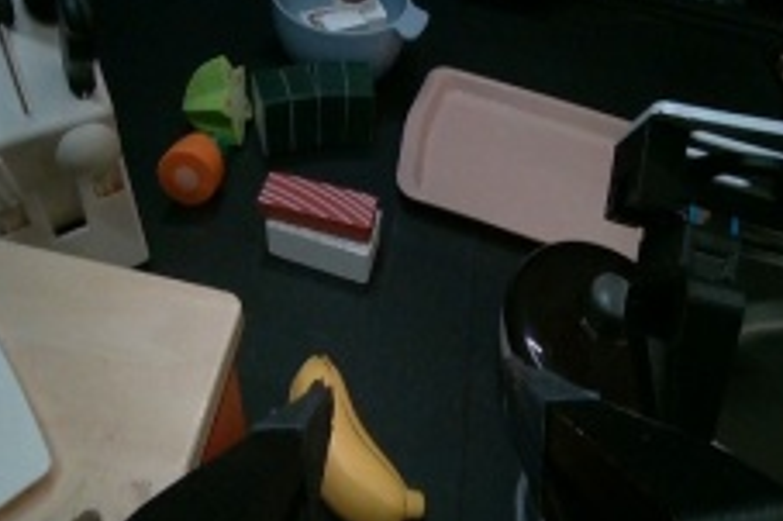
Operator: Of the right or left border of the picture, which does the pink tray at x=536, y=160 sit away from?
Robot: left
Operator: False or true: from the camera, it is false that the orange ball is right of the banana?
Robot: true
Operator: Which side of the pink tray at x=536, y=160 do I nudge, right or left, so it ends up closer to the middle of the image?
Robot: right
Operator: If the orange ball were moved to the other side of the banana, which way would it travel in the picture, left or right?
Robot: right
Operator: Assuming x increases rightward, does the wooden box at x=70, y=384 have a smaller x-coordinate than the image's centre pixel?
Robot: yes
